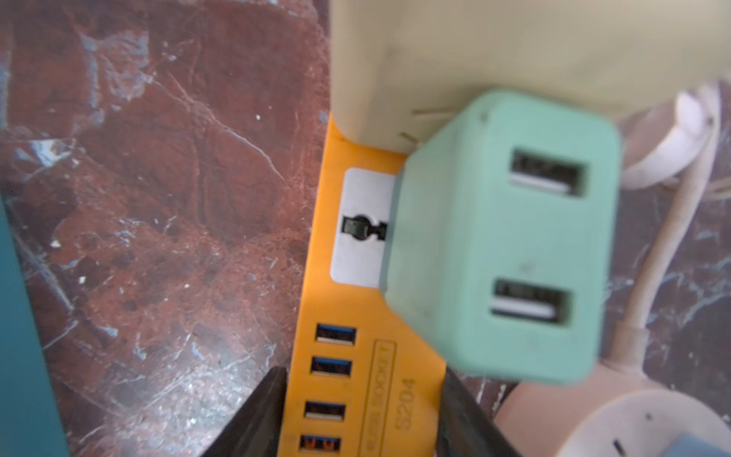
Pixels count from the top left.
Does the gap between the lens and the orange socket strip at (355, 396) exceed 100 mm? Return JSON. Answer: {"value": false}
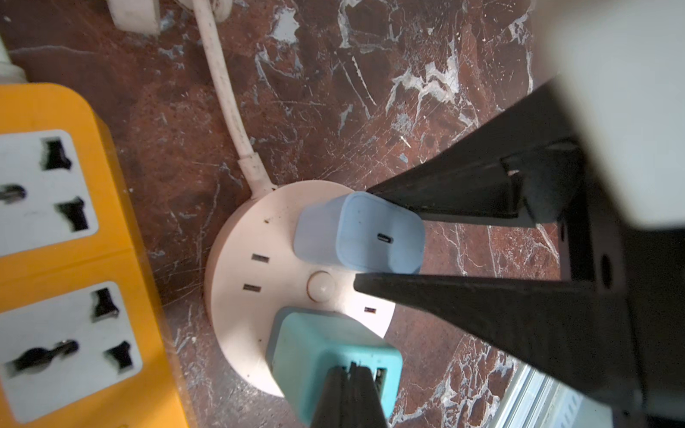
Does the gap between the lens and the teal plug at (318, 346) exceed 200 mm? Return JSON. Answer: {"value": false}
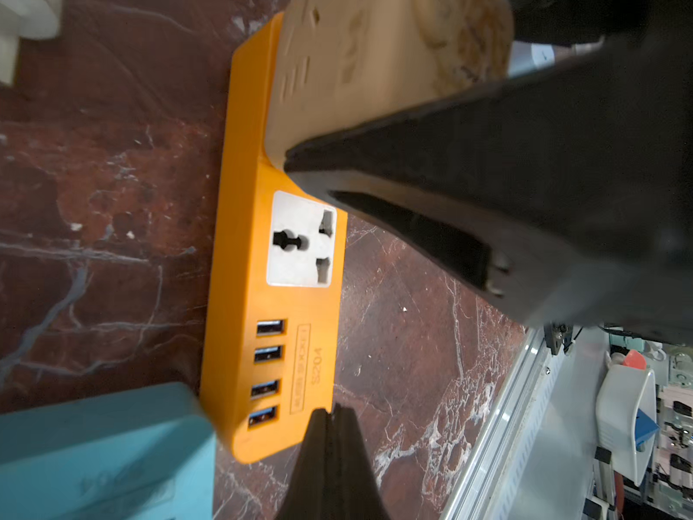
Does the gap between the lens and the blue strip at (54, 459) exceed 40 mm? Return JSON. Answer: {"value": true}
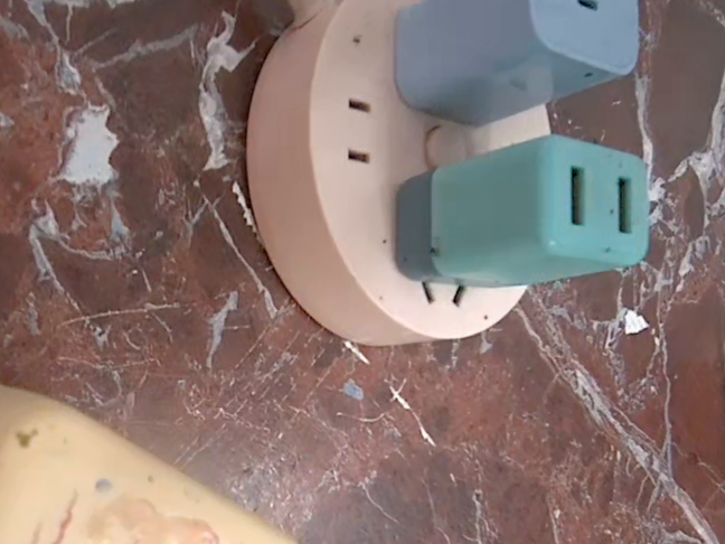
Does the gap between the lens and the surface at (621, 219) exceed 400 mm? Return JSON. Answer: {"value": false}
